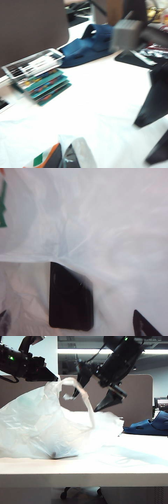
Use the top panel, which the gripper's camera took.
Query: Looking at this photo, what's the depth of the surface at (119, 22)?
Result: about 15.5 cm
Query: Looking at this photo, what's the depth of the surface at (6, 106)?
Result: about 46.6 cm
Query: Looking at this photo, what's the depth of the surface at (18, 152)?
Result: about 33.6 cm
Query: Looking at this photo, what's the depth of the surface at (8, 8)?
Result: about 50.3 cm
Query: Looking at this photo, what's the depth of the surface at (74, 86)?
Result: about 50.5 cm
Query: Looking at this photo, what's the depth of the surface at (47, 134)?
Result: about 36.7 cm
